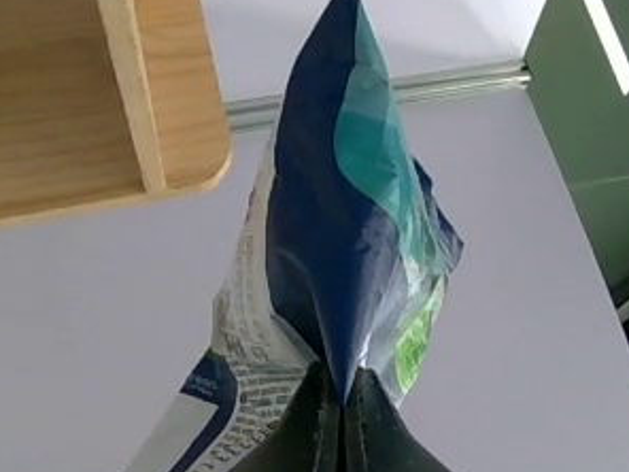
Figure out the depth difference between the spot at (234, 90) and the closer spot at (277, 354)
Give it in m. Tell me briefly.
0.929 metres more distance.
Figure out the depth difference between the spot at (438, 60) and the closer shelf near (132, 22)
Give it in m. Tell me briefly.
0.688 metres more distance.
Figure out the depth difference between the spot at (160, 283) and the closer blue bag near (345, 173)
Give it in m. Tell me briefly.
0.851 metres more distance.
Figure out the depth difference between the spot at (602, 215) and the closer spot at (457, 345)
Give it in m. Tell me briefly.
1.874 metres more distance.
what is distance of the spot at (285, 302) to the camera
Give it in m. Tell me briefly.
Looks like 0.150 metres.
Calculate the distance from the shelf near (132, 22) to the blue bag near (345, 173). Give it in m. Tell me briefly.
About 0.344 metres.
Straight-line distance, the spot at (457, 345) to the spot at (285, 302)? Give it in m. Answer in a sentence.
The distance is about 0.894 metres.
